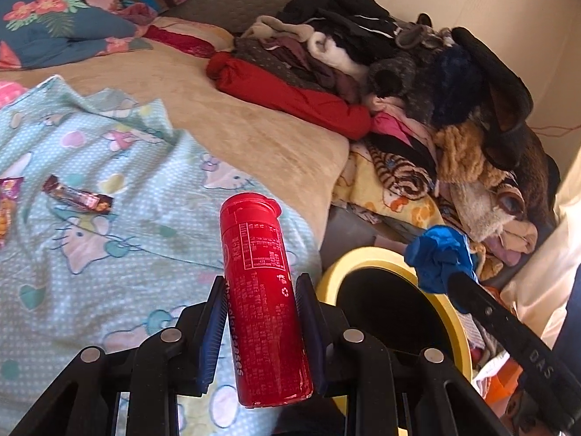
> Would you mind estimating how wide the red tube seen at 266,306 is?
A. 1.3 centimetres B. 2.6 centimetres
B
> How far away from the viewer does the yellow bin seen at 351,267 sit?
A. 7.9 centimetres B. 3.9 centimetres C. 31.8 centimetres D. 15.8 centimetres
C
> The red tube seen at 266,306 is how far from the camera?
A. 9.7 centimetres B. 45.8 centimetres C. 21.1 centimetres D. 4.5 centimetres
A
